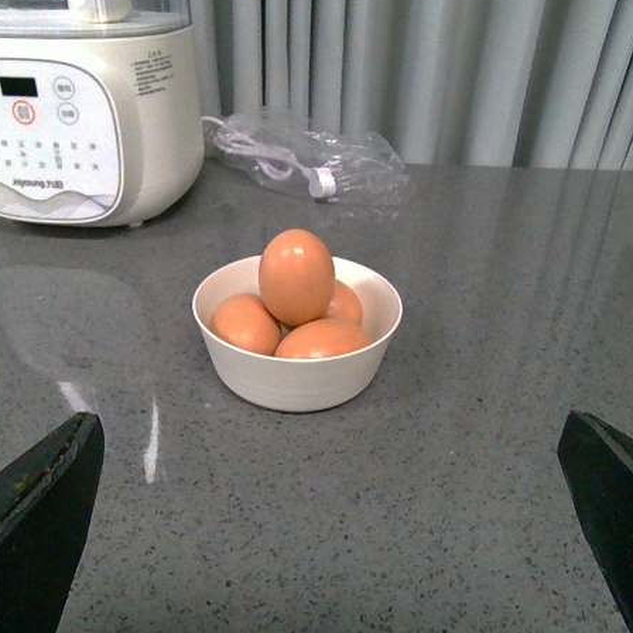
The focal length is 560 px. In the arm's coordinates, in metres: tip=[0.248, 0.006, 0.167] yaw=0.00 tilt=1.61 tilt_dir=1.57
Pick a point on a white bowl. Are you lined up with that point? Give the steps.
White bowl: at (294, 386)
Spot straight below the gripper: below the picture
Error right in the picture ≈ 0.000 m
Error up in the picture ≈ 0.159 m
Picture right, in the arm's axes = (cos(yaw), sin(yaw)) = (cos(0.00), sin(0.00)) = (1.000, 0.000)
Picture up, in the arm's axes = (-sin(yaw), cos(yaw)) = (0.000, 1.000)
Move = error right * picture right + error up * picture up = 0.000 * (1.000, 0.000) + 0.159 * (0.000, 1.000) = (0.000, 0.159) m
Goal = tip + move = (0.248, 0.006) + (0.000, 0.159) = (0.248, 0.165) m
Length of the move = sqrt(0.000^2 + 0.159^2) = 0.159 m
Lined up (within 0.02 m)? 0.159 >= 0.02, so no
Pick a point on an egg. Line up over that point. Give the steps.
Egg: at (297, 260)
Spot straight below the gripper: below the picture
Error right in the picture ≈ 0.002 m
Error up in the picture ≈ 0.199 m
Picture right, in the arm's axes = (cos(yaw), sin(yaw)) = (cos(0.00), sin(0.00)) = (1.000, 0.000)
Picture up, in the arm's axes = (-sin(yaw), cos(yaw)) = (0.000, 1.000)
Move = error right * picture right + error up * picture up = 0.002 * (1.000, 0.000) + 0.199 * (0.000, 1.000) = (0.002, 0.199) m
Goal = tip + move = (0.248, 0.006) + (0.002, 0.199) = (0.250, 0.205) m
Length of the move = sqrt(0.002^2 + 0.199^2) = 0.199 m
Lined up before moving (within 0.02 m)? 0.199 >= 0.02, so no
